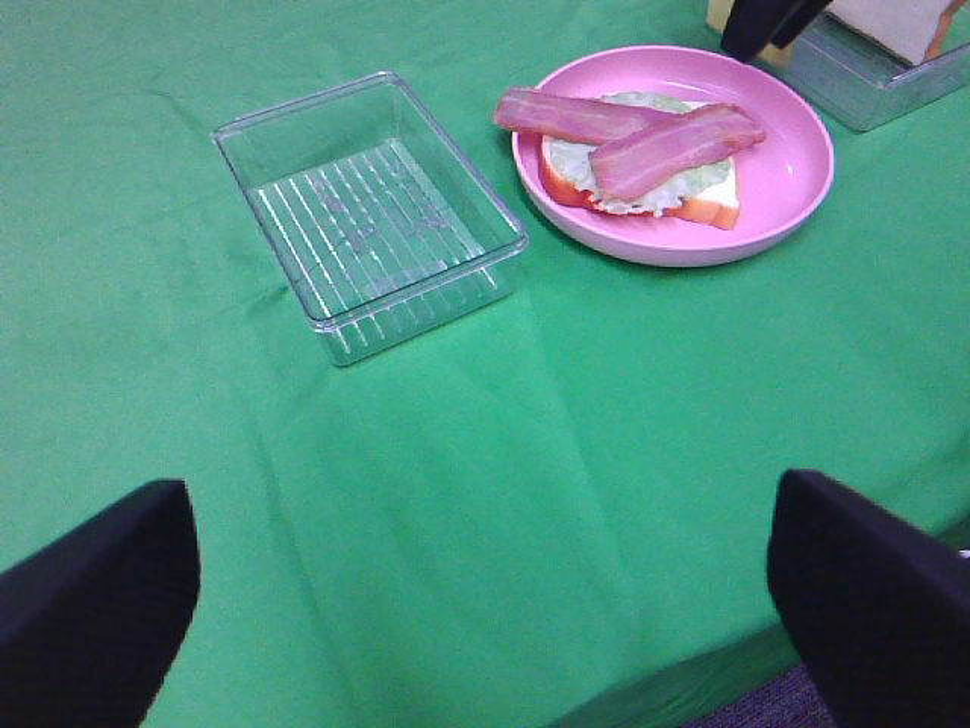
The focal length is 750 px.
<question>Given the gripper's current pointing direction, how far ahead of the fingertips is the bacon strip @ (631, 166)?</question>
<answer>Roughly 14.9 in ahead of the tips.</answer>
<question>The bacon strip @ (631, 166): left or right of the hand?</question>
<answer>It's right for the bacon strip @ (631, 166).</answer>
